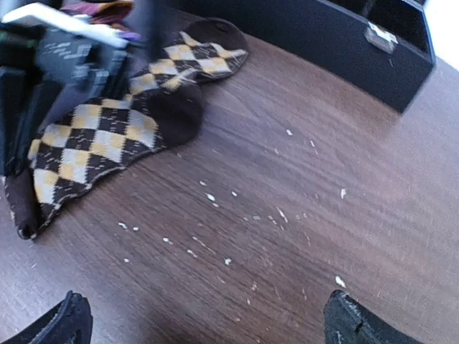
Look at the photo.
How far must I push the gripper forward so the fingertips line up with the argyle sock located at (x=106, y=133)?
13 cm.

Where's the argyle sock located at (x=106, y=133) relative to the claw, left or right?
I'd say left.

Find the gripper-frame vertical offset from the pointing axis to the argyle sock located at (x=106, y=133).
Move 3 cm up.

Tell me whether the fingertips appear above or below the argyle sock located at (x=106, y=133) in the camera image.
The fingertips appear below the argyle sock located at (x=106, y=133) in the camera image.

